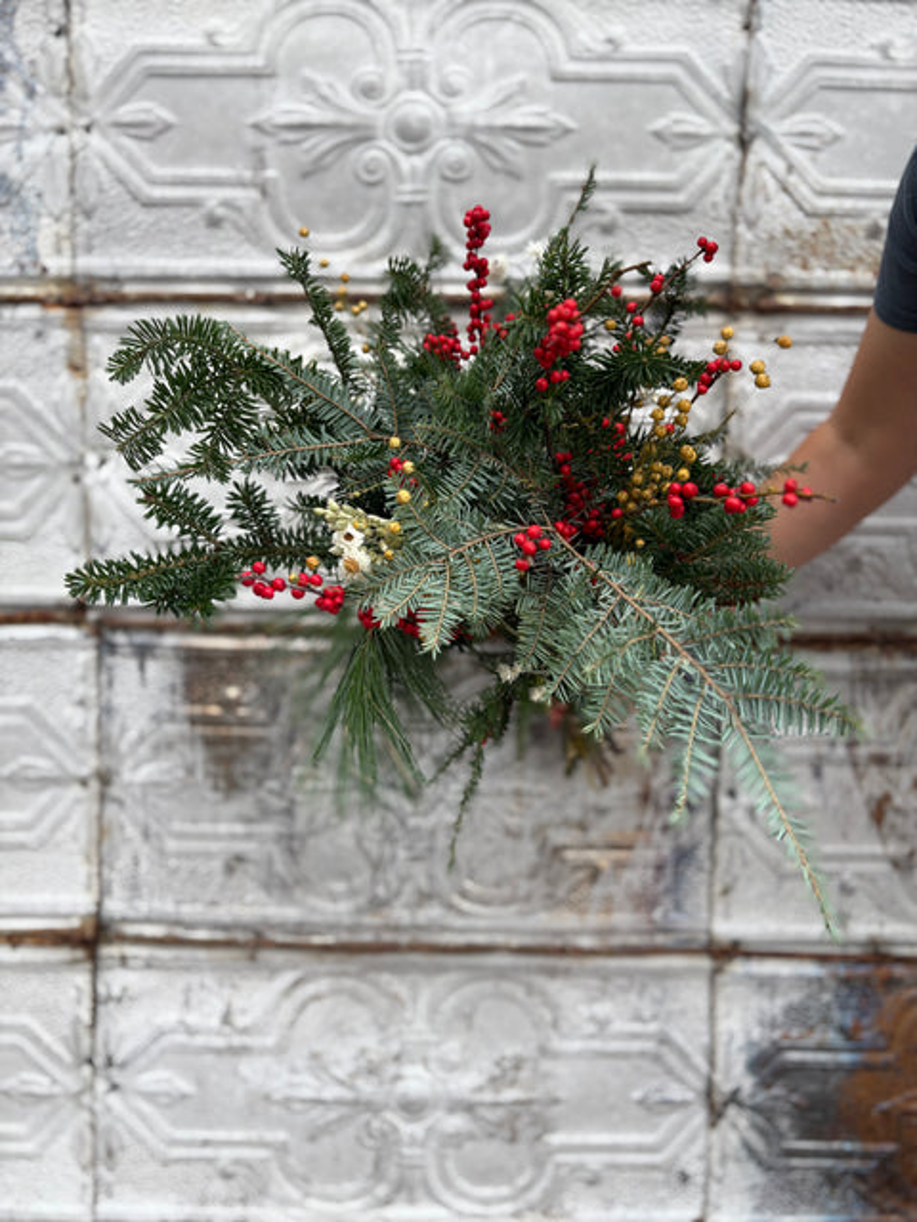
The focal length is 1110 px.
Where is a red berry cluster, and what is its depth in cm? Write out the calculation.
Location: (476, 291)
Edge pixels: (459, 363), (486, 209)
Apparent size = √((486 − 459)² + (363 − 209)²) = 156 px
Real size ≈ 10.3 cm
Depth = focal length × real size ÷ apparent size = 1110 × 10.3 ÷ 156 = 73.3 cm
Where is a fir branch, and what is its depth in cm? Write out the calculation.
Location: (323, 316)
Edge pixels: (291, 251), (358, 384)
Apparent size = √((358 − 291)² + (384 − 251)²) = 149 px
Real size ≈ 9.5 cm
Depth = focal length × real size ÷ apparent size = 1110 × 9.5 ÷ 149 = 70.8 cm
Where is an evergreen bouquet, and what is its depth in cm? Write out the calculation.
Location: (486, 514)
Edge pixels: (113, 371), (841, 709)
Apparent size = √((841 − 113)² + (709 − 371)²) = 803 px
Real size ≈ 47.9 cm
Depth = focal length × real size ÷ apparent size = 1110 × 47.9 ÷ 803 = 66.2 cm
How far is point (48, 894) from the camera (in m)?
0.99
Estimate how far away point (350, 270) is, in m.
0.95
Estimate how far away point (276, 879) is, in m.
1.00
